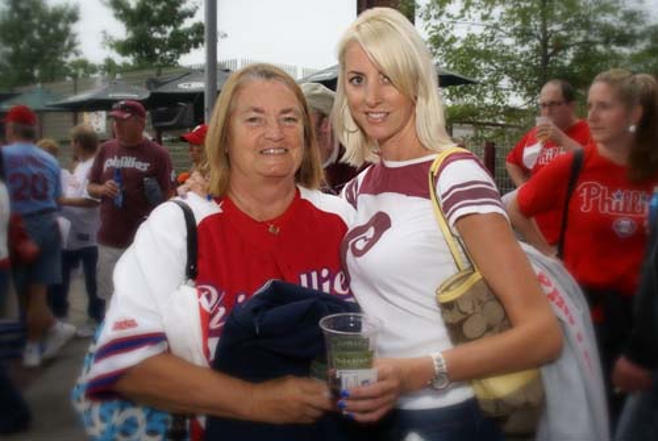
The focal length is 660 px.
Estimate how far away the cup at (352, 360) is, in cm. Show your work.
Endpoints: (343, 312), (343, 397)
Physical size ≈ 12.8 cm
Size in the image = 397 - 312 = 85 px
Depth = focal length · physical size / size in the image = 660 · 12.8 / 85 = 99.4 cm
